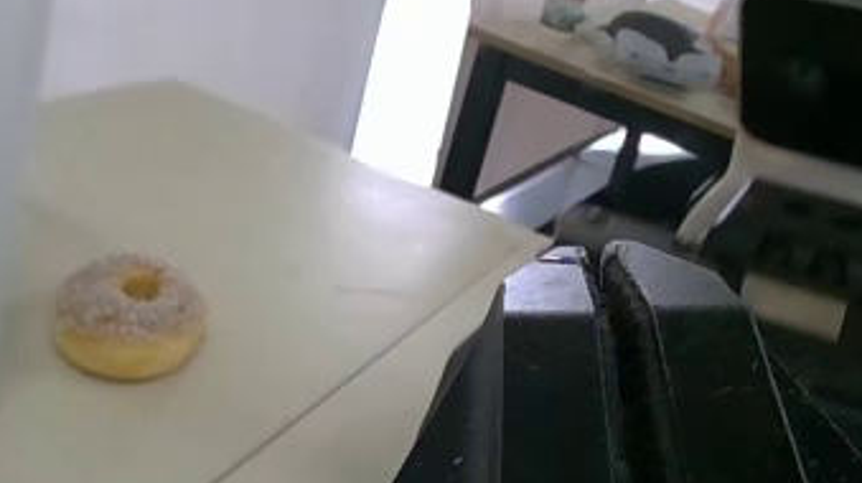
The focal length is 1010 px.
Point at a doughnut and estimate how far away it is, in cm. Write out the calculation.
Position in the image: (128, 319)
Edge pixels: (54, 317), (207, 317)
Apparent span = 207 - 54 = 153 px
Physical span ≈ 7.4 cm
Depth = focal length · physical span / apparent span = 1010 · 7.4 / 153 = 48.8 cm
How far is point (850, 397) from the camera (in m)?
0.18
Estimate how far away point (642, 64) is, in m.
1.47
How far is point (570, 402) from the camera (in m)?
0.07
